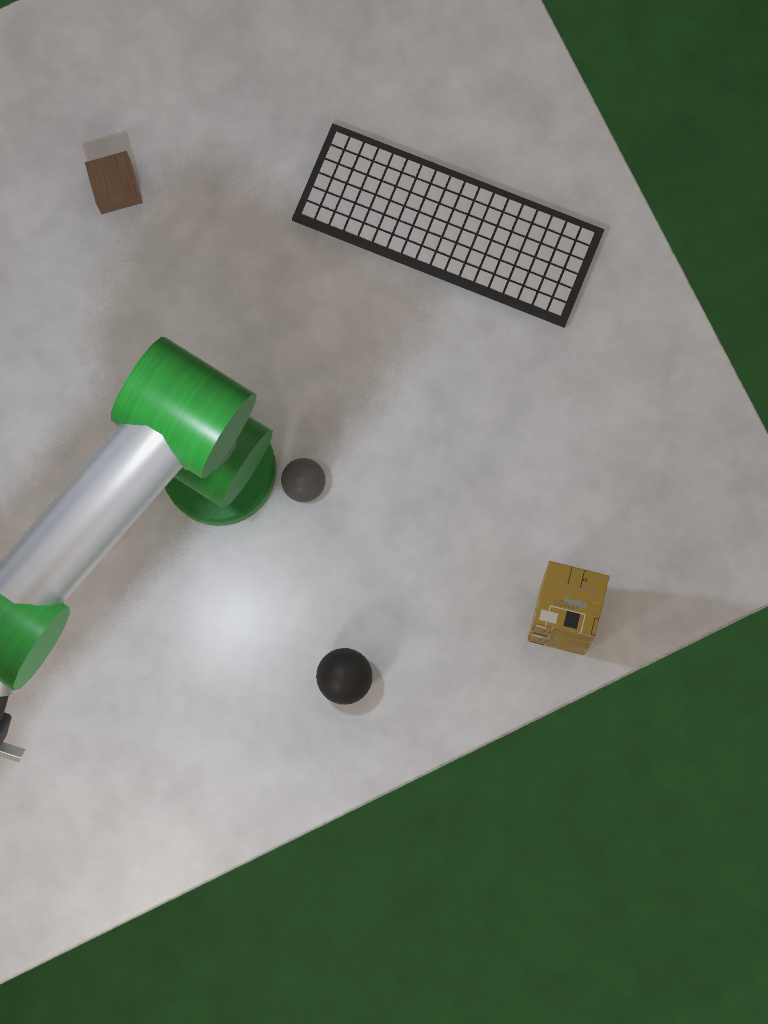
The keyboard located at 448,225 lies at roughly 3.10 m from the camera.
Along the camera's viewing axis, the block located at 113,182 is 3.08 m out.
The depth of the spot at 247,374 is 3.09 m.
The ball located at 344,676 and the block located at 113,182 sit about 0.66 m from each other.
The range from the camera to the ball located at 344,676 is 2.97 m.
